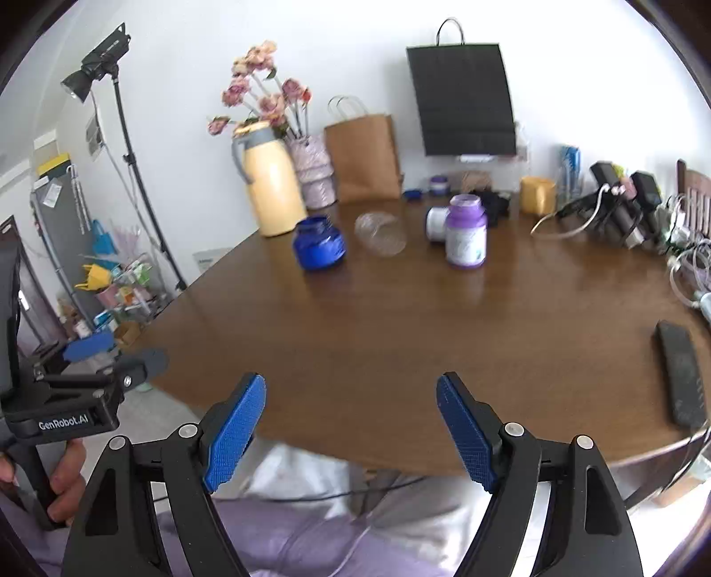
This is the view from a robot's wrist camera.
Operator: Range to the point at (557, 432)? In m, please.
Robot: 0.161 metres
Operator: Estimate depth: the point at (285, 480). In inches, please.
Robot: 11.3 inches
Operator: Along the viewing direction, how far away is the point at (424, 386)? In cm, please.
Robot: 23.9 centimetres
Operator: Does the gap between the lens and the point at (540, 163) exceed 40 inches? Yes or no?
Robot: no
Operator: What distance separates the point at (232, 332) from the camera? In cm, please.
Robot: 37.0 centimetres
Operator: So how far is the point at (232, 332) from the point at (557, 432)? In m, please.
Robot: 0.408 metres
